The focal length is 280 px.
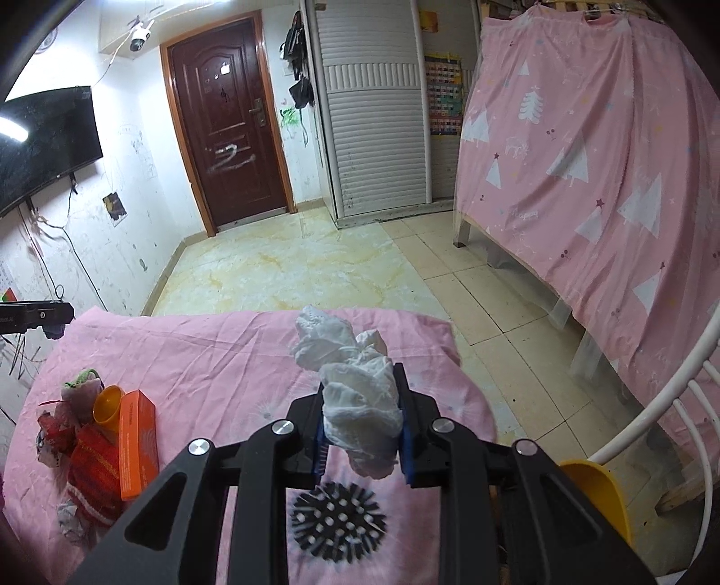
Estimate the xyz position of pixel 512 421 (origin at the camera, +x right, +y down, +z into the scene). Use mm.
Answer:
(548, 415, 833)

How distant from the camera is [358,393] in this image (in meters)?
0.084

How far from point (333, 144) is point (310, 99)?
36.4 centimetres

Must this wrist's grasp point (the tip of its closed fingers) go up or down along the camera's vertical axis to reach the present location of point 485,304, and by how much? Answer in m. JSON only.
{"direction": "up", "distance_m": 0.049}

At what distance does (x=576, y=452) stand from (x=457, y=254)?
1309 millimetres

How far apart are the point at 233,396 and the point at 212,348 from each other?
0.059 metres

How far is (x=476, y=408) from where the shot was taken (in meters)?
0.158

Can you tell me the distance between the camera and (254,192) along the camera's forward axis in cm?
223.2

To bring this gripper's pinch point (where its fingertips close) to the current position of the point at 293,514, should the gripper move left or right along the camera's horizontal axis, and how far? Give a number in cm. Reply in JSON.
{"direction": "left", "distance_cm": 3.9}

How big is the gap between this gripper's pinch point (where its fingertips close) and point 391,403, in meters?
0.046

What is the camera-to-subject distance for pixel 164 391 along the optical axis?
0.182 metres

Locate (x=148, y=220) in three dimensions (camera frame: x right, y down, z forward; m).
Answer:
(-1.673, -0.682, 1.611)

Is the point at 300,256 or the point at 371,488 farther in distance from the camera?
the point at 300,256

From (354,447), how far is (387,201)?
2.102 metres

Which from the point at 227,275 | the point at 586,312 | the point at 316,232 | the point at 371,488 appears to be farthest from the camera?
the point at 316,232

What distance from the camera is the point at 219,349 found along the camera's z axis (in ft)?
0.698

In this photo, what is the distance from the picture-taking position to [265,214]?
2391 mm

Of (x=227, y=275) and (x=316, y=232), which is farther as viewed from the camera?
(x=316, y=232)

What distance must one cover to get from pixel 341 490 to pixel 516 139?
1.400 m

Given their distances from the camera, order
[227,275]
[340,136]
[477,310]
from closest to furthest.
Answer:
[477,310] → [340,136] → [227,275]

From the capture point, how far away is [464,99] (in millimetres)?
1577

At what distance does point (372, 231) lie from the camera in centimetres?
196.2

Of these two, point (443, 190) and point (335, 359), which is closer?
point (335, 359)

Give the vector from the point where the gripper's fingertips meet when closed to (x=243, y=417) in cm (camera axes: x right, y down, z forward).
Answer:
(-8.2, 3.9, 3.7)

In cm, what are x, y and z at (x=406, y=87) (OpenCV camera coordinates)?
(30.7, -150.5, 142.9)

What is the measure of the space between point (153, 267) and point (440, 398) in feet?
7.334

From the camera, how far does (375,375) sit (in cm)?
9.5
